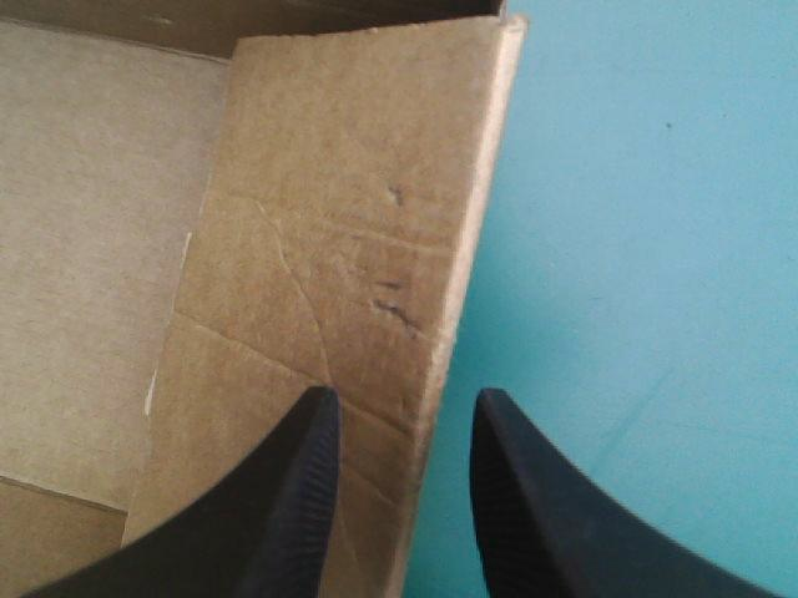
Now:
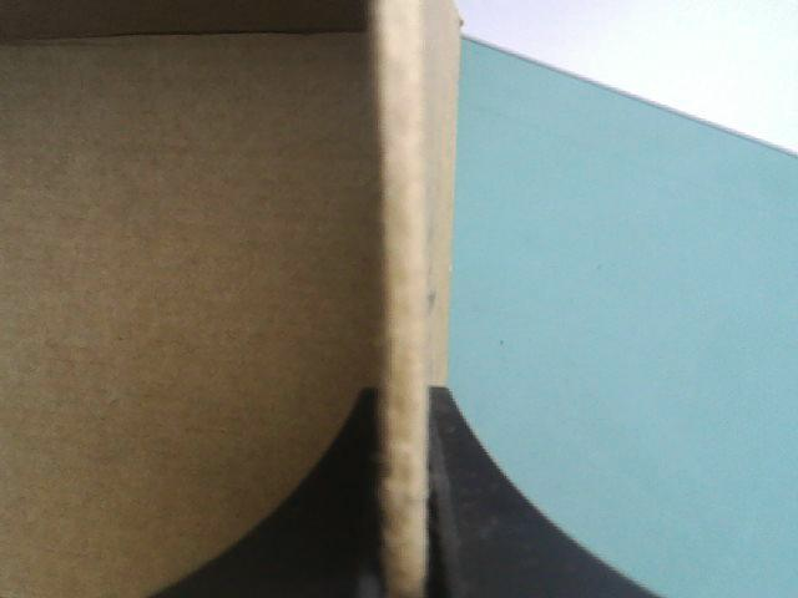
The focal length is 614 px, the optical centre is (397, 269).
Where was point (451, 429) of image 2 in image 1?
on the gripper
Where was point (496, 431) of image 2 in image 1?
[653, 285]
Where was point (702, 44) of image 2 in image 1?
out of view
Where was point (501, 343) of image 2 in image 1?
[663, 127]
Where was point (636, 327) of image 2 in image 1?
out of view
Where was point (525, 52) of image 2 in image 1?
out of view
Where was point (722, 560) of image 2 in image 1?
out of view
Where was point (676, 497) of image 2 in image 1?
out of view
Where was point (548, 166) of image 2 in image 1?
out of view
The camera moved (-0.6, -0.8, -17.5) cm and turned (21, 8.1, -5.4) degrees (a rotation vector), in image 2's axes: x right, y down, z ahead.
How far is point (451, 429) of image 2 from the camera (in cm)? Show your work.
Same point in image 1: it moves with the camera, so can't triangulate
Depth ≈ 10.2 cm
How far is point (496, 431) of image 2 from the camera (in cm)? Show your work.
Same point in image 1: (653, 285)
Lens distortion: small
Without the rotation = (653, 285) rotated by (-21, -8.1, 5.4) degrees = (559, 538)
Parallax in y = 538 − 431 = 107 px
Pixels from centre = 538 − 269 = 269 px
Depth = (focal length × move down − pixels from centre × move ahead) / parallax = (614 × (-0.8) − 269 × (-17.5)) / 107 = (-491.2 − (-4707.5)) / 107 = 4216.3 / 107 = 39.4 cm
